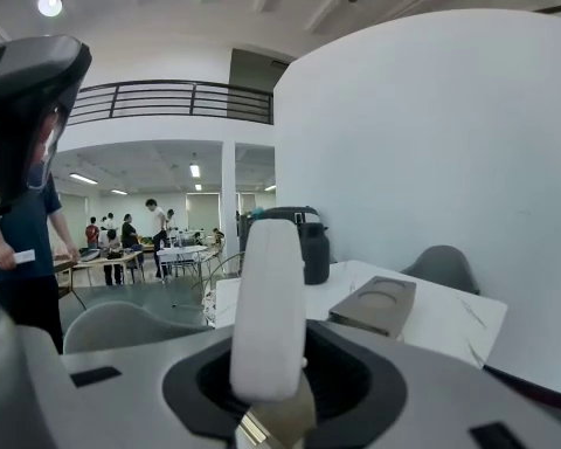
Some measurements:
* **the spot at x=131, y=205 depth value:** 4387 millimetres.
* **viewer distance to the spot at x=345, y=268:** 755 millimetres.
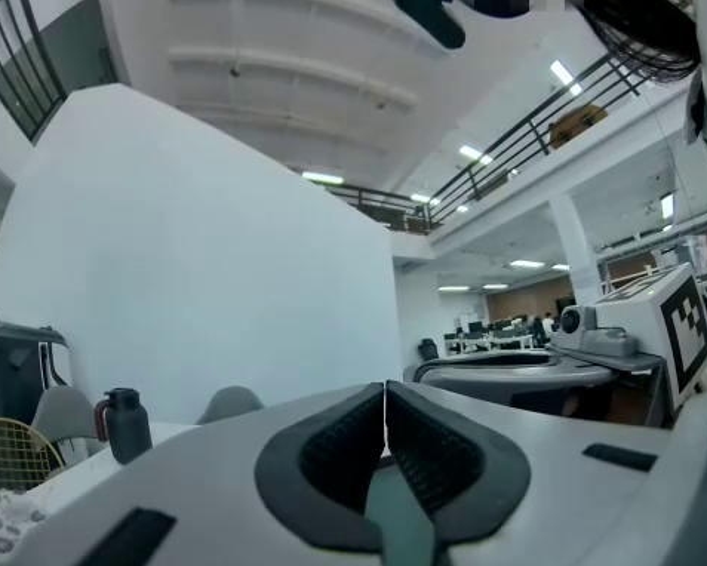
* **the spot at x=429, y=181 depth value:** 5239 millimetres.
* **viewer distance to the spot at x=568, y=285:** 4894 millimetres.
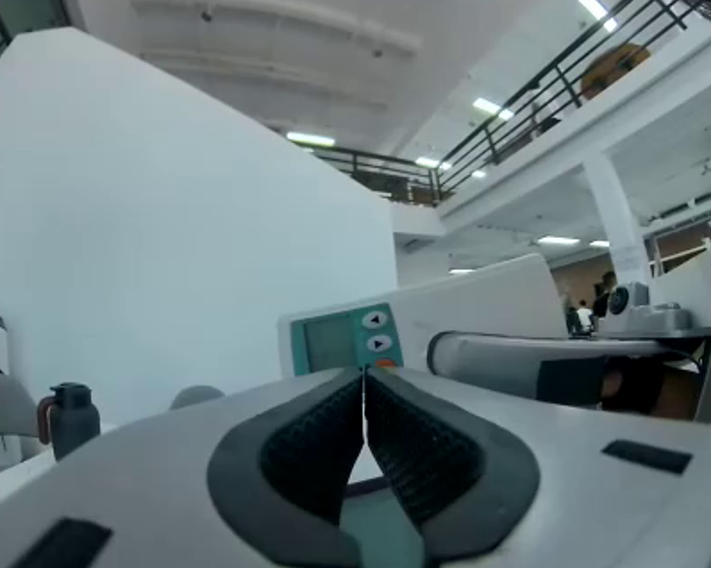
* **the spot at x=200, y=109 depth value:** 1492 millimetres.
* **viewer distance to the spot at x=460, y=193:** 3691 millimetres.
